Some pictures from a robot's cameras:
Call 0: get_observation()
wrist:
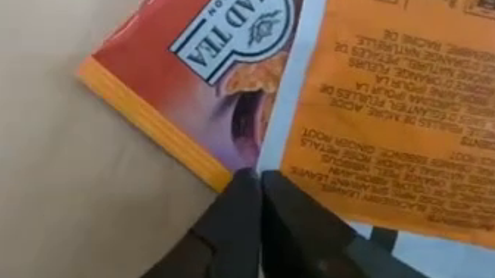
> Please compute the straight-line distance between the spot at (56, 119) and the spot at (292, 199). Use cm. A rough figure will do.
5 cm
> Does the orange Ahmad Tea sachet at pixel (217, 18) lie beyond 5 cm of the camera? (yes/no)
yes
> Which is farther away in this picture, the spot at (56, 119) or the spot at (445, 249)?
the spot at (445, 249)
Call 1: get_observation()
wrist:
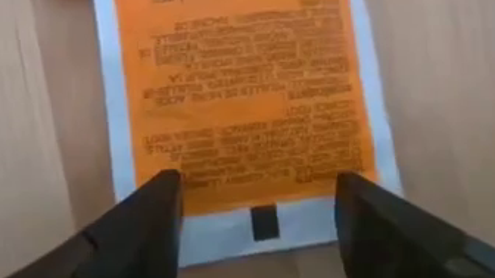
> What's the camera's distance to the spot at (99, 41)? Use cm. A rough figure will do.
10 cm
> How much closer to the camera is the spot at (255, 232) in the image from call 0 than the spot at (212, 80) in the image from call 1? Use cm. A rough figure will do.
3 cm
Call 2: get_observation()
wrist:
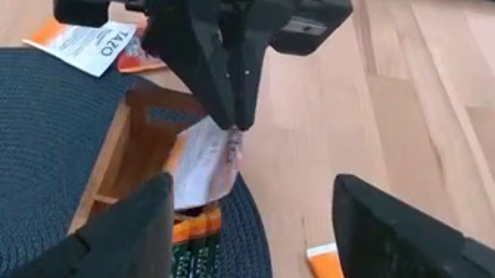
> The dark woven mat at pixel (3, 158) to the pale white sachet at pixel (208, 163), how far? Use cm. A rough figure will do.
17 cm
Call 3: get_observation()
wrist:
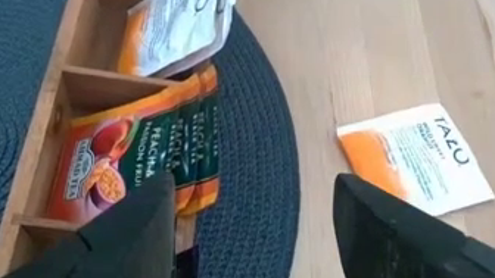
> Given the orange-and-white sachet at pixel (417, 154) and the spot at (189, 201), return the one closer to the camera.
the spot at (189, 201)
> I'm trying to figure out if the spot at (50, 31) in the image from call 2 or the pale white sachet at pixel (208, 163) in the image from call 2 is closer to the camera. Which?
the pale white sachet at pixel (208, 163) in the image from call 2
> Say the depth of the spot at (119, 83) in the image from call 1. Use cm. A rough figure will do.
10 cm
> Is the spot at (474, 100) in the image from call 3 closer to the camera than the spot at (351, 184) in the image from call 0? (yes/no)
no
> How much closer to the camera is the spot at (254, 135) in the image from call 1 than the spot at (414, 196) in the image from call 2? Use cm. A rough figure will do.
28 cm
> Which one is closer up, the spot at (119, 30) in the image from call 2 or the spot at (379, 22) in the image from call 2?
the spot at (119, 30) in the image from call 2
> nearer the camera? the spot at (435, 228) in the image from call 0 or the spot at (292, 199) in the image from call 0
the spot at (292, 199) in the image from call 0
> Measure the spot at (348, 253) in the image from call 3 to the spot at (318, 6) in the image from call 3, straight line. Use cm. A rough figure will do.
27 cm
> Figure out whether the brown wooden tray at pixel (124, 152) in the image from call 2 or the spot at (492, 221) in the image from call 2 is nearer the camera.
the brown wooden tray at pixel (124, 152) in the image from call 2
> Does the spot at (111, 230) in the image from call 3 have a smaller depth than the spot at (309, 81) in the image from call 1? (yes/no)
yes
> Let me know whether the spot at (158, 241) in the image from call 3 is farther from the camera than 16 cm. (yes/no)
no
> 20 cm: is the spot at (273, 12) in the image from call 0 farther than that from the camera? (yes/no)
no
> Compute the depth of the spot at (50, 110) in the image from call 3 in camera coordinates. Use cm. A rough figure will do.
21 cm
